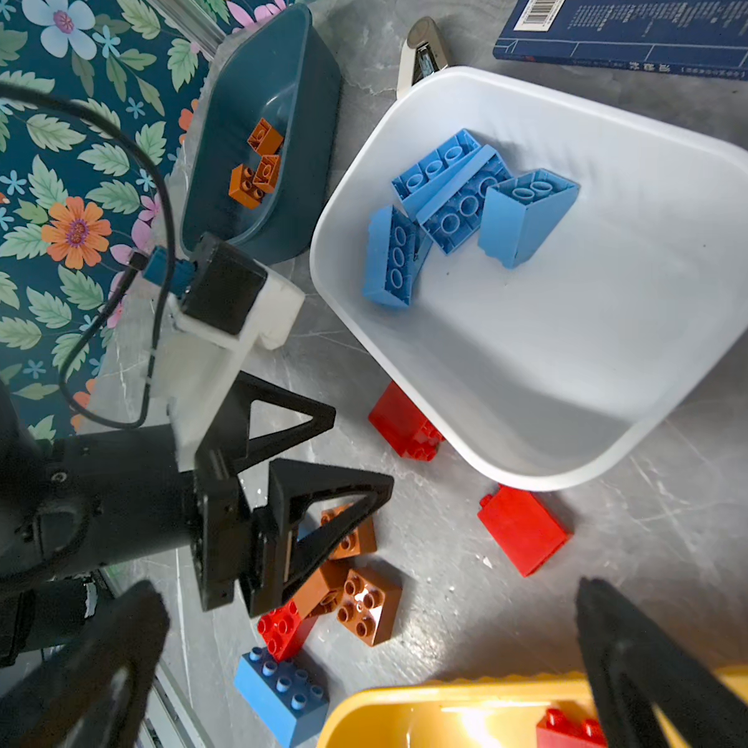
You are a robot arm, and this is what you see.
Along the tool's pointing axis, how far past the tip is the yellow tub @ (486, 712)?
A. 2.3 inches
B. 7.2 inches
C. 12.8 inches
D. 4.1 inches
A. 2.3 inches
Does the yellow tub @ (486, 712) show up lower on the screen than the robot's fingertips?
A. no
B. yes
B. yes
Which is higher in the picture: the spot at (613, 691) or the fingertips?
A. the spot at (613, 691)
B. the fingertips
B. the fingertips
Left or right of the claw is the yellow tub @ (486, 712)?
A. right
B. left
A. right
